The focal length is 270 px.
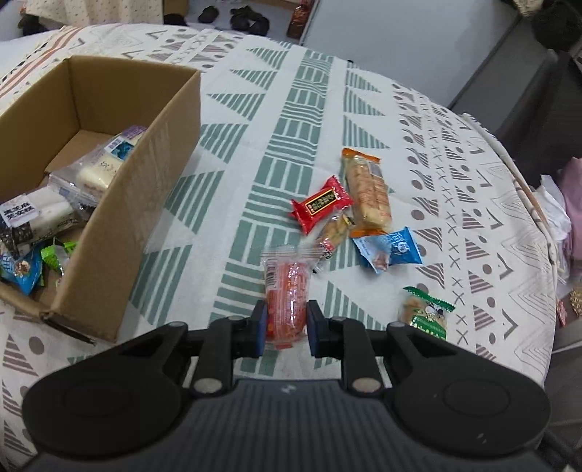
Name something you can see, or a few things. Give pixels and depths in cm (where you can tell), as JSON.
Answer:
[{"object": "cloth", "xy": [233, 203], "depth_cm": 23.5}, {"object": "blue pack", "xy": [391, 250], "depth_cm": 22.7}, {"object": "box", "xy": [146, 203], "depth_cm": 15.6}, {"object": "long orange wafer", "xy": [367, 190], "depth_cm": 25.5}, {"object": "red bar", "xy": [322, 204], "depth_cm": 24.2}, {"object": "clear peanut pack", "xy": [333, 234]}]

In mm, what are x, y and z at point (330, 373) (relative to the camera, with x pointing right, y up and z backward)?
(33, -100, -186)

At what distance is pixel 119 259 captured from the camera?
0.133 metres

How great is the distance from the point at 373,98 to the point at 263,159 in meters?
0.262

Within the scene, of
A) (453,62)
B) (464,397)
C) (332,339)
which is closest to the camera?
(464,397)

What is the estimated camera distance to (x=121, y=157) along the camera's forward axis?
6.22 inches

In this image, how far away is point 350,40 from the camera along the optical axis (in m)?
1.099

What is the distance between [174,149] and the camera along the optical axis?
179mm

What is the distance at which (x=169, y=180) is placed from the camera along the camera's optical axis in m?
0.188

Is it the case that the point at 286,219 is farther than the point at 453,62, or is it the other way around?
the point at 453,62

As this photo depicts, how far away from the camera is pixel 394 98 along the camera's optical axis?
417 mm

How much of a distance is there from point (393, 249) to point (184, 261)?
17.5cm

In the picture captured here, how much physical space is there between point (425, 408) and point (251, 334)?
69 mm

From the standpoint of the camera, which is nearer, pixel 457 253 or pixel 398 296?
pixel 398 296

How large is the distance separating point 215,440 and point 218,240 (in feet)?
0.597

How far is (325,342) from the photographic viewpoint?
3.87 inches

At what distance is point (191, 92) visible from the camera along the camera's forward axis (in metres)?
0.171

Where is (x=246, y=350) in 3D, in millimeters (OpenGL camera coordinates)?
(-15, -42, -96)
